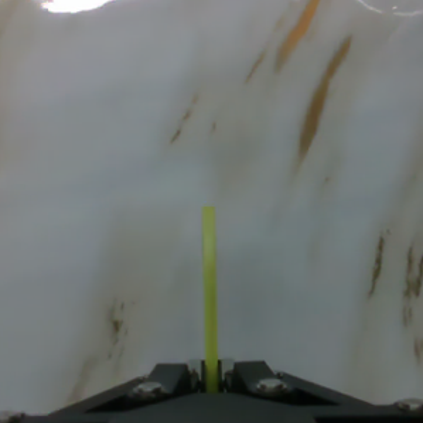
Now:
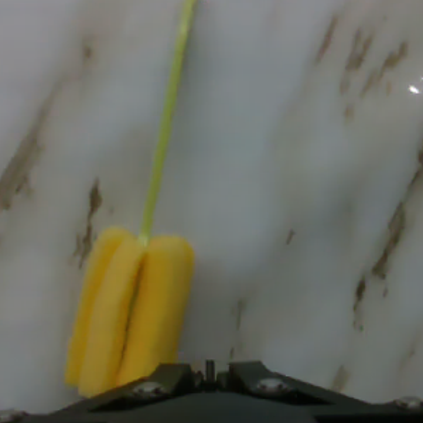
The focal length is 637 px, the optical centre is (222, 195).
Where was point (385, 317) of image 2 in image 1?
out of view
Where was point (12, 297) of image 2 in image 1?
out of view
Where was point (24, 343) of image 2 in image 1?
out of view
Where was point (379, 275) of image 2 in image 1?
out of view
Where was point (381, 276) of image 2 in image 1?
out of view
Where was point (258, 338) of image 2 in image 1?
out of view
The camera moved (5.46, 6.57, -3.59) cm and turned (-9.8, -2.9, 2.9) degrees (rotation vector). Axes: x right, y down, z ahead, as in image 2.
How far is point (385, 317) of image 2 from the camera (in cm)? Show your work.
In image 1: out of view, so can't triangulate
Depth ≈ 32.7 cm
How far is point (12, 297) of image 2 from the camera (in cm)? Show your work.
In image 1: out of view, so can't triangulate
Depth ≈ 31.8 cm
